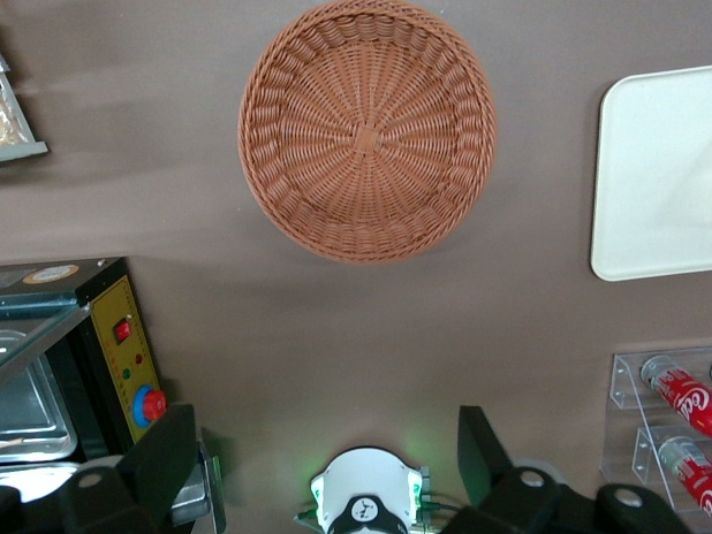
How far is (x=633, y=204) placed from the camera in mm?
582

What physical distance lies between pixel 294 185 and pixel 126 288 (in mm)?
273

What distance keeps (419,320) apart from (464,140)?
26.1 cm

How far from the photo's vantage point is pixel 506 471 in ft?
0.359

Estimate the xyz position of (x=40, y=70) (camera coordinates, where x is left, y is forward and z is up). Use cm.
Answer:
(37.7, 54.0, 23.5)

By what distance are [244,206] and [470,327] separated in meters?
0.363

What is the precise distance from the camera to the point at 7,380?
1.352 feet

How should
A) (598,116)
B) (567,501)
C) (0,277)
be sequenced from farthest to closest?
1. (0,277)
2. (598,116)
3. (567,501)

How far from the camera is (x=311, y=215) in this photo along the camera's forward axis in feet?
1.885

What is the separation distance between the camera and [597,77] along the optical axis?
0.530 metres

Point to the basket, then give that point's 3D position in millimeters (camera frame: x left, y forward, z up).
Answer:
(368, 127), at (-15, 540, 169)

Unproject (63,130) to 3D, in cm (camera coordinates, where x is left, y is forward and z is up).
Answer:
(36.6, 56.4, 17.1)

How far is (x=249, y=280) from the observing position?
633 millimetres

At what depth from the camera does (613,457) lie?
73.8 cm

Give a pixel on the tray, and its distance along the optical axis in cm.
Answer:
[666,172], 56.7 cm

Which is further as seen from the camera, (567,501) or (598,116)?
(598,116)

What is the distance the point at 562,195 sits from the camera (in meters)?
0.581

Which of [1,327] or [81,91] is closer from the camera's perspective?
[1,327]

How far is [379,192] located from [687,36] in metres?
0.400
